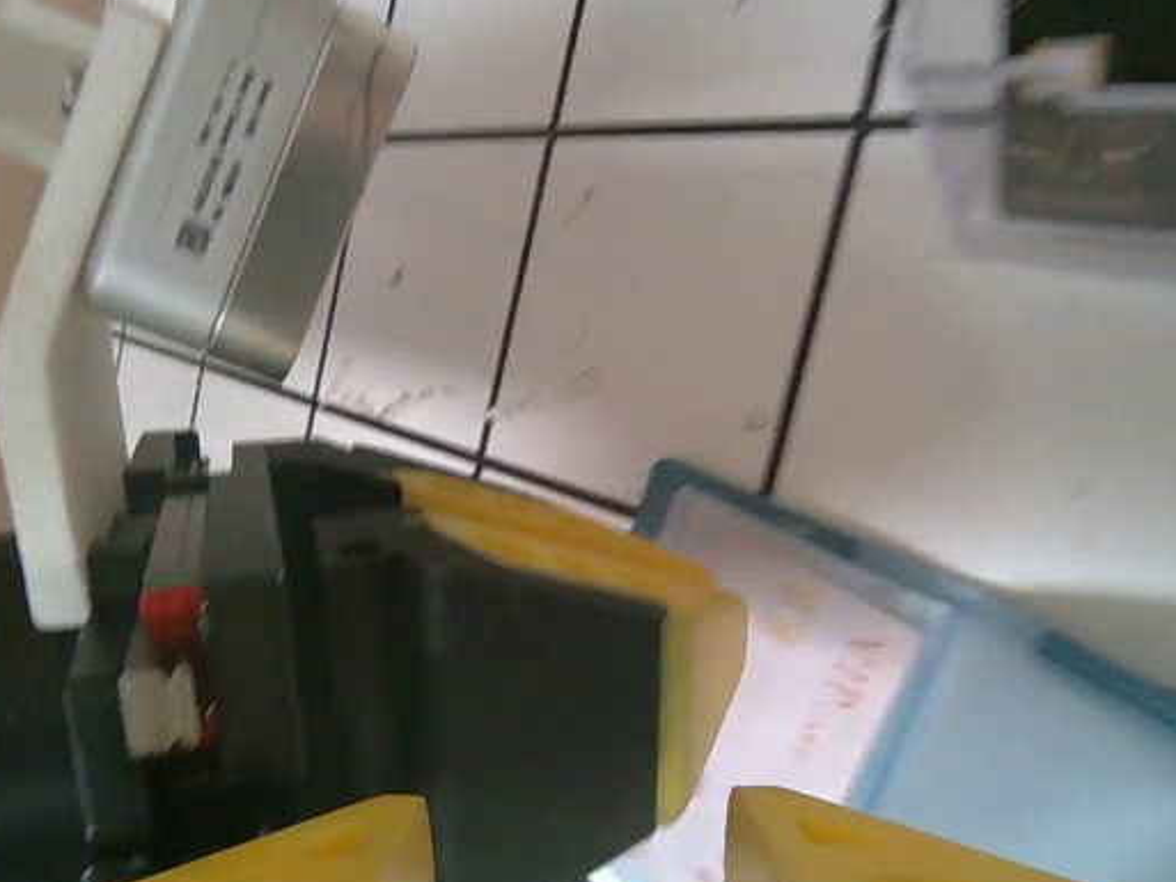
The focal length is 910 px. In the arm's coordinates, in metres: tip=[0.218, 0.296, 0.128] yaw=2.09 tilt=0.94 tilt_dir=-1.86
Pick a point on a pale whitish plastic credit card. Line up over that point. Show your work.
Pale whitish plastic credit card: at (828, 656)
Where the gripper would land: (972, 744)
Error right in the image ≈ -0.028 m
Error up in the image ≈ 0.017 m
Image right, in the arm's axes = (cos(yaw), sin(yaw)) = (cos(2.09), sin(2.09)) = (-0.496, 0.868)
Image up, in the arm's axes = (-sin(yaw), cos(yaw)) = (-0.868, -0.496)
Move = error right × image right + error up × image up = -0.028 × (-0.496, 0.868) + 0.017 × (-0.868, -0.496) = (-0.001, -0.033) m
Target = tip + move = (0.218, 0.296) + (-0.001, -0.033) = (0.217, 0.263) m
Distance to move = √((-0.001)² + (-0.033)²) = 0.033 m
Already lined up (within 0.02 m)? 0.033 ≥ 0.02, so no
